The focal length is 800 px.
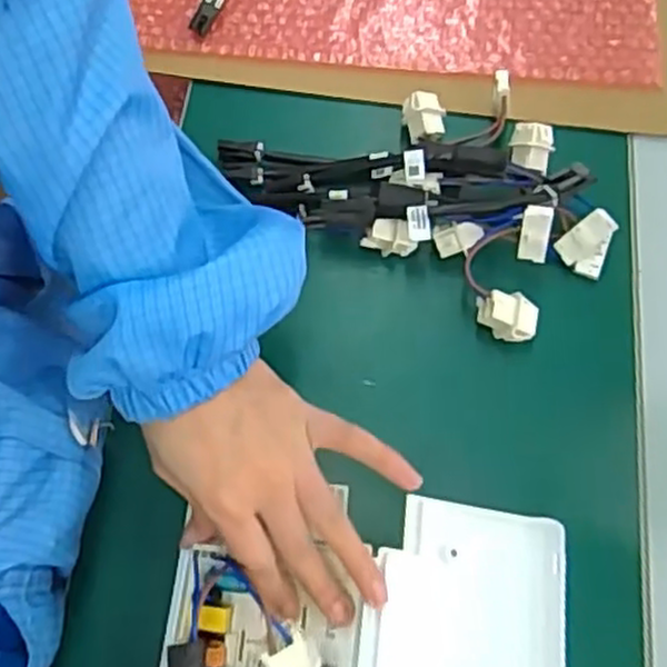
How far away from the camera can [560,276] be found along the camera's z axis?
0.488m

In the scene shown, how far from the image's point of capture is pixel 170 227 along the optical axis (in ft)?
1.095

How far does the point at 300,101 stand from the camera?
53.0 centimetres

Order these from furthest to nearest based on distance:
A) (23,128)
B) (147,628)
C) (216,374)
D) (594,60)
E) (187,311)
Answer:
(594,60), (147,628), (216,374), (187,311), (23,128)

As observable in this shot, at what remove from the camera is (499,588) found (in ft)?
1.348

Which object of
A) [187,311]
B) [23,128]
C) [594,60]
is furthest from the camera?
[594,60]

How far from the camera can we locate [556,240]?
0.481 m

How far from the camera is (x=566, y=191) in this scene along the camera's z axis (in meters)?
0.467

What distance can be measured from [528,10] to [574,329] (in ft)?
0.751

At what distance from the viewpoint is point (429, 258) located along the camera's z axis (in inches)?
19.41

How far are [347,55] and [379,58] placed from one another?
0.074 ft

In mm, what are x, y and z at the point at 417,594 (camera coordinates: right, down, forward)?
(39, 119, 404)

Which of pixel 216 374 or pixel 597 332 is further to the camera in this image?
pixel 597 332

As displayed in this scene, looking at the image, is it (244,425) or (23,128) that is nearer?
(23,128)

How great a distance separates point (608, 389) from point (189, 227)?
277 millimetres

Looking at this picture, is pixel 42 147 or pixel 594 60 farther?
pixel 594 60

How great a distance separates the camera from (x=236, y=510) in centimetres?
36.3

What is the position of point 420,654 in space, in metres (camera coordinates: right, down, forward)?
(0.039, 0.143, 0.399)

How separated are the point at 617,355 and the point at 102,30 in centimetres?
34.8

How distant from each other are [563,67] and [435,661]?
0.365 m

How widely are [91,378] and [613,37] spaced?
1.360 feet

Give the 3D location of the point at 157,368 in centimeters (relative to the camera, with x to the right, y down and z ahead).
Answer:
(-7.2, 1.3, 32.8)

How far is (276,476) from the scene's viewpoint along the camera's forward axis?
363 mm
